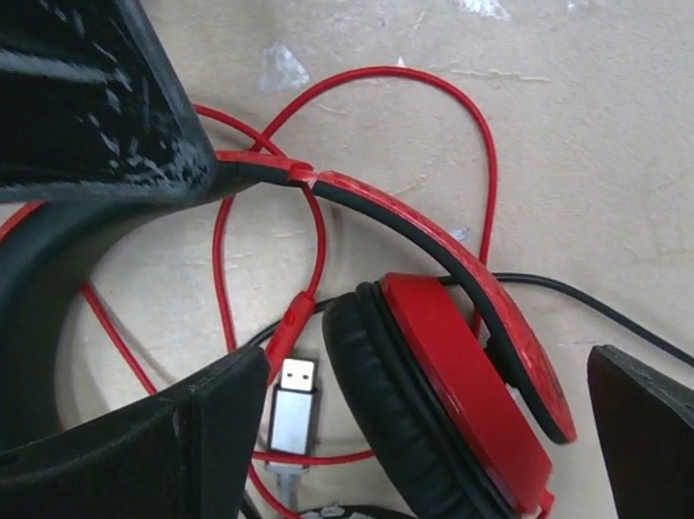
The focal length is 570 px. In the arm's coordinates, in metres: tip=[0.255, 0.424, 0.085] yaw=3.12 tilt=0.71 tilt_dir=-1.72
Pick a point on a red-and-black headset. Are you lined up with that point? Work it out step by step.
Red-and-black headset: at (444, 425)
Where the gripper would land if it went straight down: (426, 355)
Error right in the picture ≈ 0.004 m
Error up in the picture ≈ -0.018 m
Picture right, in the arm's axes = (cos(yaw), sin(yaw)) = (cos(3.12), sin(3.12)) = (-1.000, 0.022)
Picture up, in the arm's axes = (-sin(yaw), cos(yaw)) = (-0.022, -1.000)
Move = error right × picture right + error up × picture up = 0.004 × (-1.000, 0.022) + (-0.018) × (-0.022, -1.000) = (-0.004, 0.018) m
Goal = tip + move = (0.255, 0.424) + (-0.004, 0.018) = (0.251, 0.442) m
Distance to move = √((-0.004)² + 0.018²) = 0.018 m
Lined up (within 0.02 m)? 0.018 < 0.02, so yes
